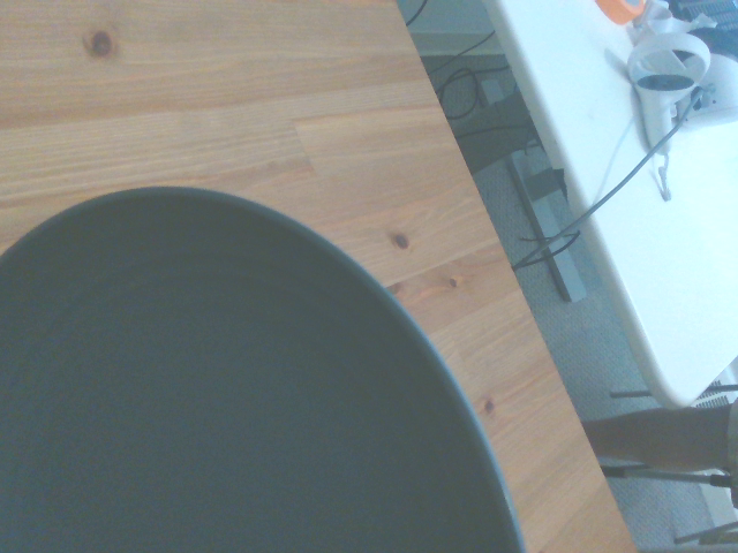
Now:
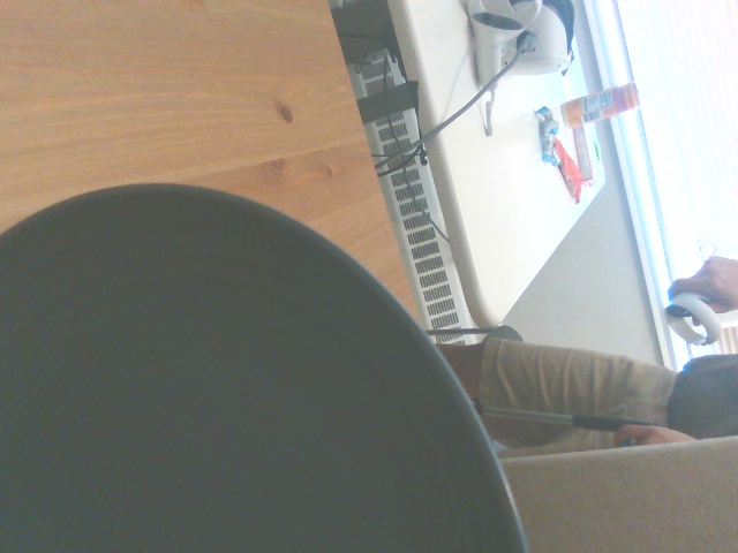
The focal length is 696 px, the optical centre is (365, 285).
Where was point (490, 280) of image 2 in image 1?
[676, 356]
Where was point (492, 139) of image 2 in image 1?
[674, 203]
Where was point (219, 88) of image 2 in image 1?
[329, 237]
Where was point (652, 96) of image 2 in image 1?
out of view
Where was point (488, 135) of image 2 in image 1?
[666, 200]
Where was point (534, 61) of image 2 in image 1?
[713, 114]
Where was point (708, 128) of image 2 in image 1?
out of view
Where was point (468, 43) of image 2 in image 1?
[633, 109]
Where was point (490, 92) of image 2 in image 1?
[663, 156]
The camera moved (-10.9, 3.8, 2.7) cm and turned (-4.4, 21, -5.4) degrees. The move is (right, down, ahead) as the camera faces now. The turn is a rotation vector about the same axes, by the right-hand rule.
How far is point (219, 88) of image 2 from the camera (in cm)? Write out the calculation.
In image 1: (329, 237)
Lens distortion: small
Corrected for the turn = (329, 237) rotated by (4.4, -21, 5.4) degrees = (63, 159)
Shift in x = 63 - 219 = -156 px
Pixels from centre = 63 - 365 = -302 px
Depth = (focal length · move right - pixels from centre · move ahead) / shift = (696 · (-10.9) - (-302) · 2.7) / (-156) = (-7586.4 - (-815.4)) / (-156) = -6771 / (-156) = 43.4 cm
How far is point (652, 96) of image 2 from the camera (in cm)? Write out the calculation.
In image 1: out of view, so can't triangulate
Depth by eye ≈ 199.6 cm
